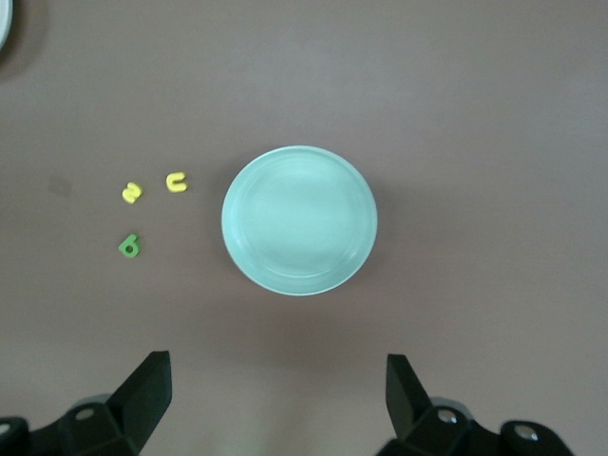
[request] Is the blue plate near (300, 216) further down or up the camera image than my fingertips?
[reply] up
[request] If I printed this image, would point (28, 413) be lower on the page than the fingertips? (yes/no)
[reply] yes
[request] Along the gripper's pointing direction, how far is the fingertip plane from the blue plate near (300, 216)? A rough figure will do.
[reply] 33 cm
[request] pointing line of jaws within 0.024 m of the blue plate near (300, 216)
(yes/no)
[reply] no
